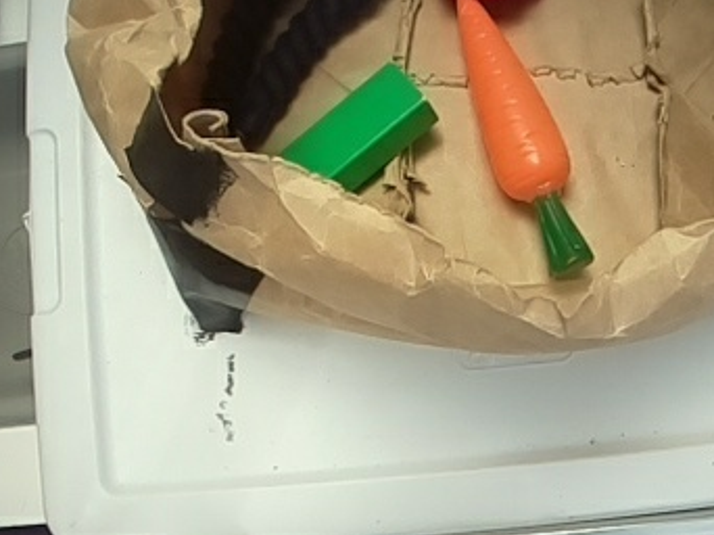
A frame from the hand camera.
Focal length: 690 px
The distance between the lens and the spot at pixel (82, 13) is 21cm.
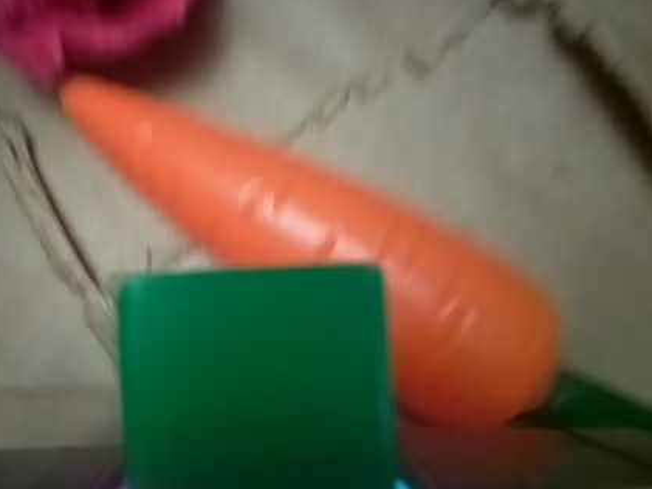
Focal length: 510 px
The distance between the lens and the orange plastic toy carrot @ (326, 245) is 9cm.
